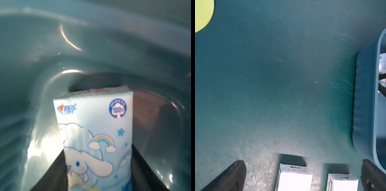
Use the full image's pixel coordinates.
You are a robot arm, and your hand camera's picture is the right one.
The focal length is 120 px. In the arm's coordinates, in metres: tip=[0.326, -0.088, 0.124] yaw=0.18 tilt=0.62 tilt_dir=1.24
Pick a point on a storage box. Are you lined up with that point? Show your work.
Storage box: at (362, 108)
Going straight down, the gripper lands at: (282, 128)
Error right in the picture ~ 0.141 m
Error up in the picture ~ 0.030 m
Picture right, in the arm's axes = (cos(yaw), sin(yaw)) = (cos(0.18), sin(0.18)) = (0.984, 0.179)
Picture up, in the arm's axes = (-sin(yaw), cos(yaw)) = (-0.179, 0.984)
Move = error right * picture right + error up * picture up = 0.141 * (0.984, 0.179) + 0.030 * (-0.179, 0.984) = (0.133, 0.055) m
New position = tip + move = (0.326, -0.088) + (0.133, 0.055) = (0.459, -0.033) m
Distance to move = sqrt(0.133**2 + 0.055**2) = 0.144 m
Lined up (within 0.02 m)? 0.144 >= 0.02, so no
